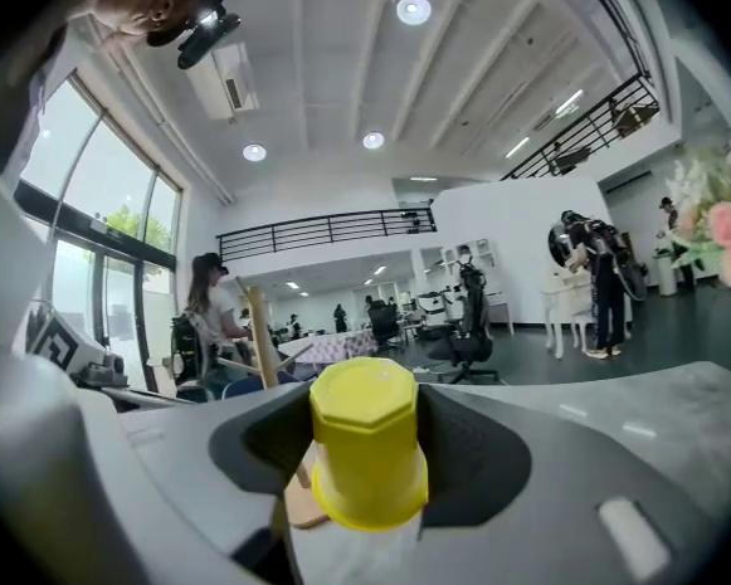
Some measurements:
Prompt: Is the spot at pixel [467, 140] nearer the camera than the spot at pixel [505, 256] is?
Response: nope

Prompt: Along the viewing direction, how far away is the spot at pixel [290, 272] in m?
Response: 4.88 m

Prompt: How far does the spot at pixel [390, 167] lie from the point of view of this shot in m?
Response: 5.56 m

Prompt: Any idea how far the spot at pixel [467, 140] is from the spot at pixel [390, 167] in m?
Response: 3.21 m

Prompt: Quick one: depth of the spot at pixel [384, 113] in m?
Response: 4.41 m

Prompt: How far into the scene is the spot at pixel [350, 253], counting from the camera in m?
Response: 4.86 m

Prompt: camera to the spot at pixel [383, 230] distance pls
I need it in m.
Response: 5.31 m

